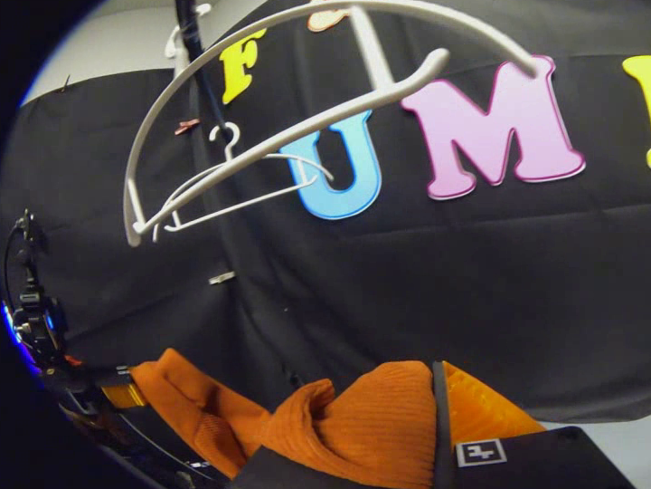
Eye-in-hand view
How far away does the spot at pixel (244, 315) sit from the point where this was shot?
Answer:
114 centimetres
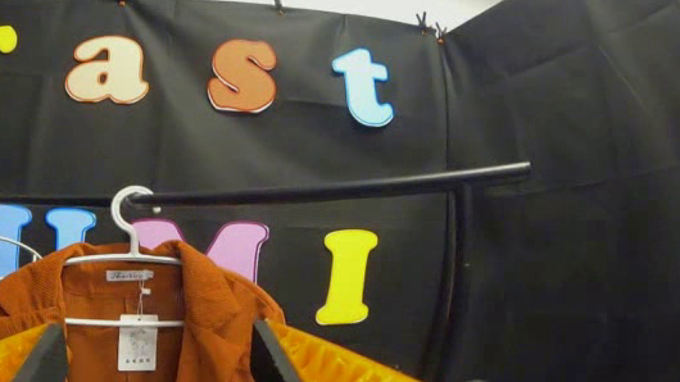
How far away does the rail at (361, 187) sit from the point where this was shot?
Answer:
37 centimetres
